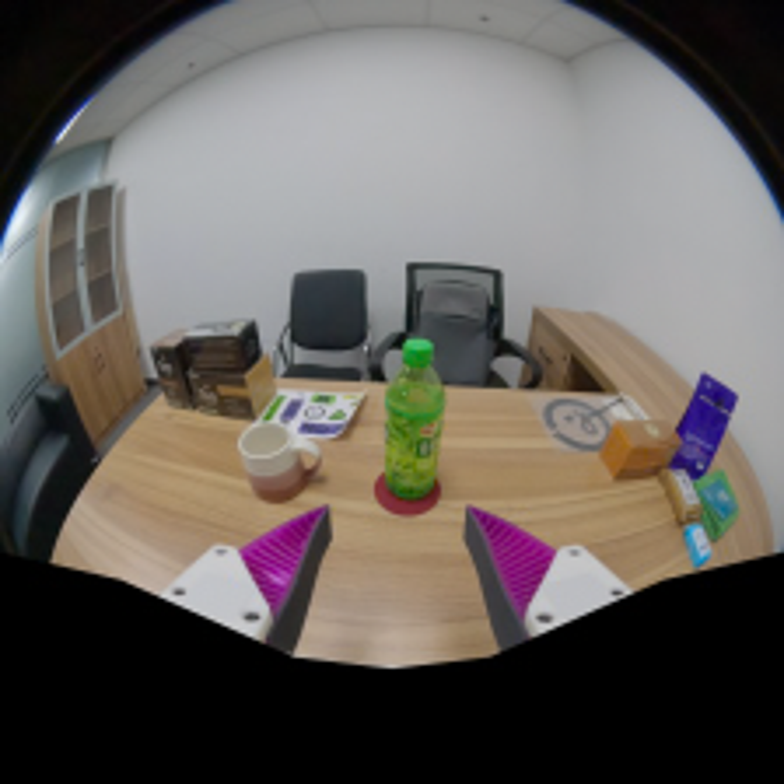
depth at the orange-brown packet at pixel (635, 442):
0.346 metres
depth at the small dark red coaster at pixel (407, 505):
0.370 metres
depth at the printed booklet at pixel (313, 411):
0.546 metres
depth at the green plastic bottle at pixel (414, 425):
0.316 metres
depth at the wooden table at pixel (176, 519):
0.314 metres
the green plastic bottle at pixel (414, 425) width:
0.060 metres
